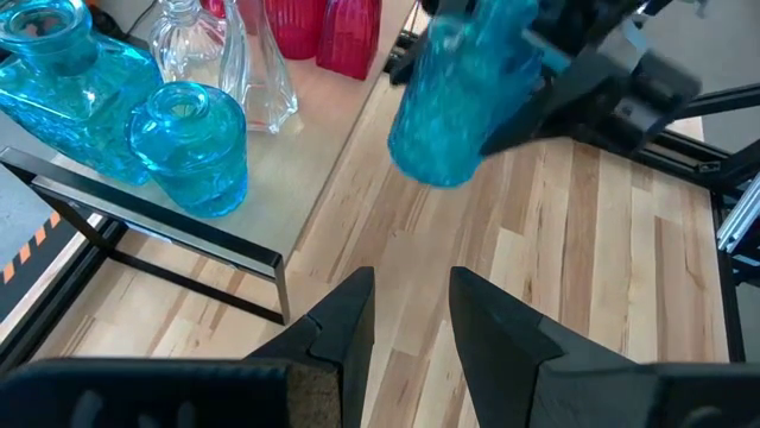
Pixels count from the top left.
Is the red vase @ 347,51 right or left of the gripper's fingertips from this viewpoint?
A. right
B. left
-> B
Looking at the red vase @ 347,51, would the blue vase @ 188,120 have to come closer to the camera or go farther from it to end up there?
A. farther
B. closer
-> A
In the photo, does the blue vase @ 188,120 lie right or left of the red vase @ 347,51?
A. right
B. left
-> B
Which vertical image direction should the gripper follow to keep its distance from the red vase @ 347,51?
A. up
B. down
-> B
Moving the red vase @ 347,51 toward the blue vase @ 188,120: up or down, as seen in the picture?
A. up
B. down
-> B
